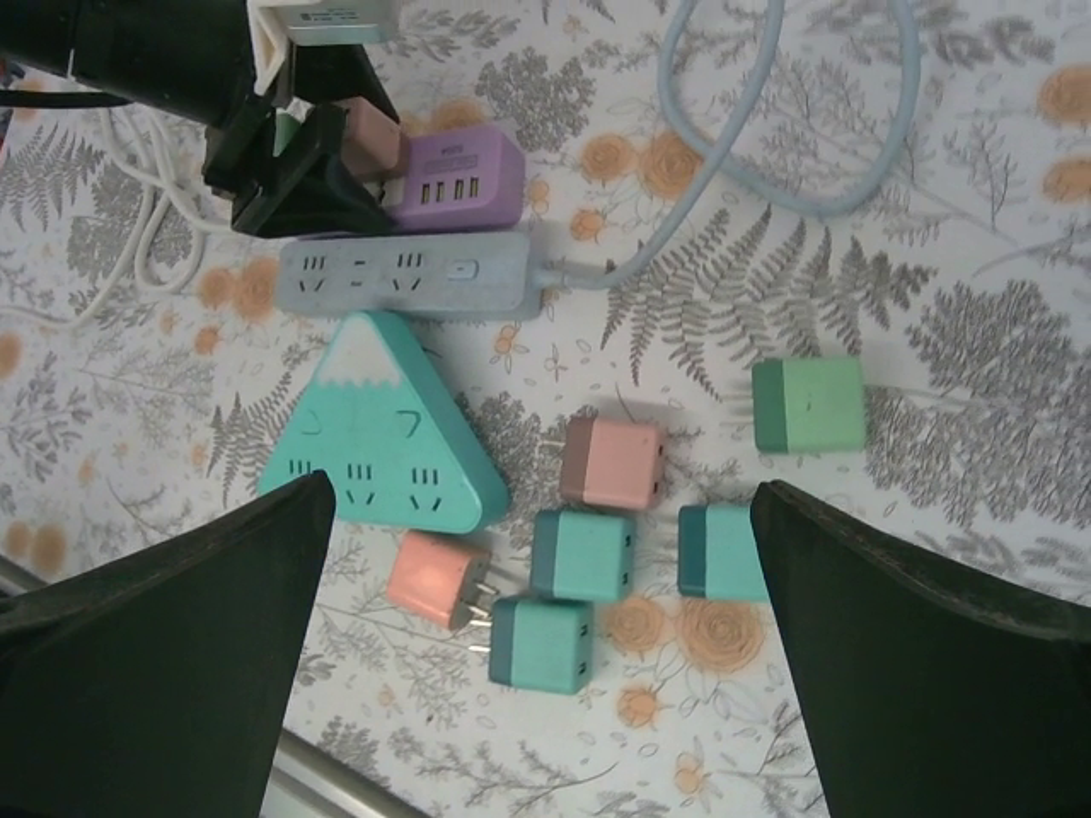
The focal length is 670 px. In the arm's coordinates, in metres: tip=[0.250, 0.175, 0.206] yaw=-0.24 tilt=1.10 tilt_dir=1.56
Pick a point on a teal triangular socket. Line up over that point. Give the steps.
Teal triangular socket: at (375, 437)
Spot straight below the gripper: (695, 513)
Offset right in the picture ≈ -0.166 m
Offset up in the picture ≈ 0.041 m
Picture right, in the arm's axes = (cos(yaw), sin(yaw)) = (cos(-0.24), sin(-0.24)) = (0.971, -0.238)
Picture up, in the arm's axes = (-sin(yaw), cos(yaw)) = (0.238, 0.971)
Move = offset right * picture right + offset up * picture up = -0.166 * (0.971, -0.238) + 0.041 * (0.238, 0.971) = (-0.151, 0.079) m
Target = tip + move = (0.250, 0.175) + (-0.151, 0.079) = (0.099, 0.254) m
Length of the move = sqrt((-0.151)^2 + 0.079^2) = 0.170 m
Lined up already (within 0.02 m)? 0.170 >= 0.02, so no
